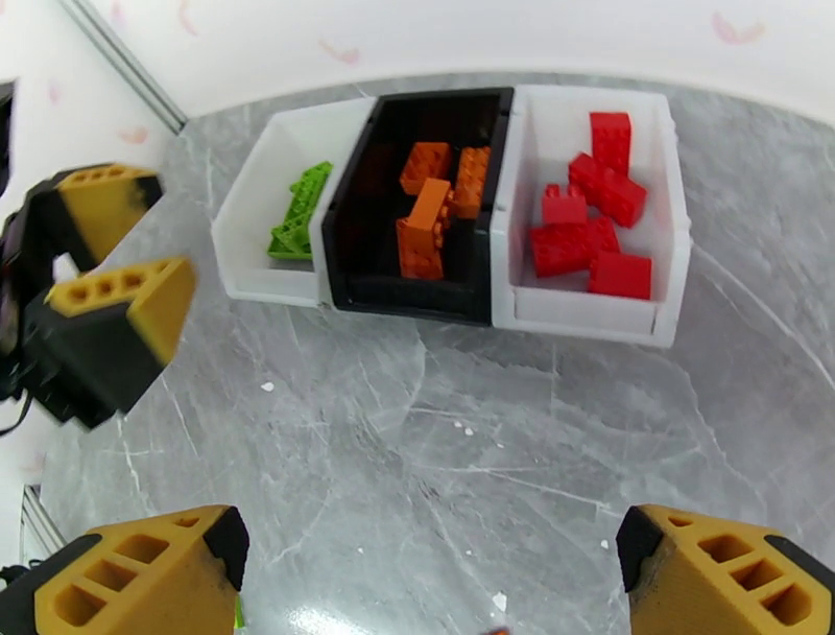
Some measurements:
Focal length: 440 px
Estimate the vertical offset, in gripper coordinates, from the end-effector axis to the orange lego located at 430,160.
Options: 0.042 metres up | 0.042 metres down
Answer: 0.042 metres up
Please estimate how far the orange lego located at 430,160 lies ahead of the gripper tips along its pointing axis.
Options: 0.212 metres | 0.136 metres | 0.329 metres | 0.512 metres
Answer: 0.329 metres
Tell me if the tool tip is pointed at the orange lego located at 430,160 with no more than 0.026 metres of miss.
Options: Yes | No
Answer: No
